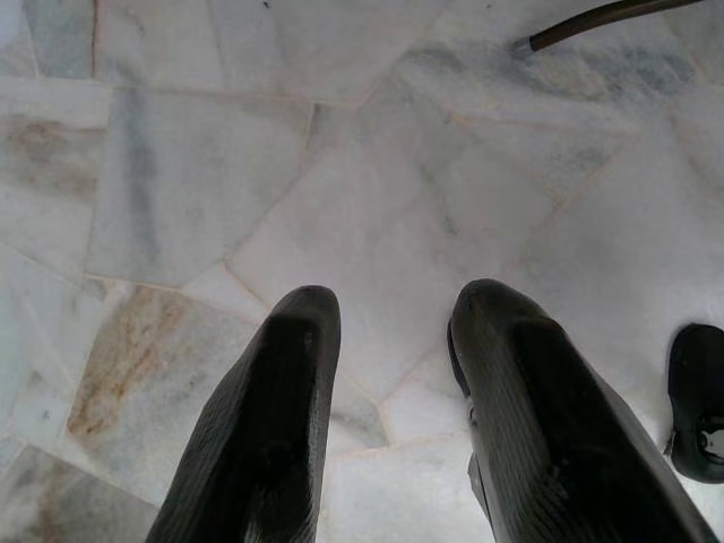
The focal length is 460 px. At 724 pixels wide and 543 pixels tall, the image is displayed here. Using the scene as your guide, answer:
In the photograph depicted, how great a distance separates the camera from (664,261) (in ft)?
2.020

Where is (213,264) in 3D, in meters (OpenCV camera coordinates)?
(-0.234, -0.012, 0.710)

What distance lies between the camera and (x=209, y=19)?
73.4 centimetres

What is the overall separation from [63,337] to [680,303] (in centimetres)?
92.9

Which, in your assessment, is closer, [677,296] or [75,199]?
[677,296]

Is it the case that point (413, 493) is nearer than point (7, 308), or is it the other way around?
point (413, 493)

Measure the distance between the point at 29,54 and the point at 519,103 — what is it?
834 mm

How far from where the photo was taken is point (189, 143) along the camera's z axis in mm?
725

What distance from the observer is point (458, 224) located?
655 mm

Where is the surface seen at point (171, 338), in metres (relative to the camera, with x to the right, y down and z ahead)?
(-0.303, 0.105, 0.719)

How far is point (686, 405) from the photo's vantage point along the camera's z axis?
591 millimetres

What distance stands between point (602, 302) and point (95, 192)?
2.612 ft

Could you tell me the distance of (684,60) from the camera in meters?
0.627

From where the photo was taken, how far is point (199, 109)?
0.725 metres

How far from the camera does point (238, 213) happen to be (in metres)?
0.706

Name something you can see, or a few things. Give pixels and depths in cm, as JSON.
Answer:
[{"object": "pale marble floor", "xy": [338, 170], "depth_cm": 68.5}]

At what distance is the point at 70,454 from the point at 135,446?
0.384 ft
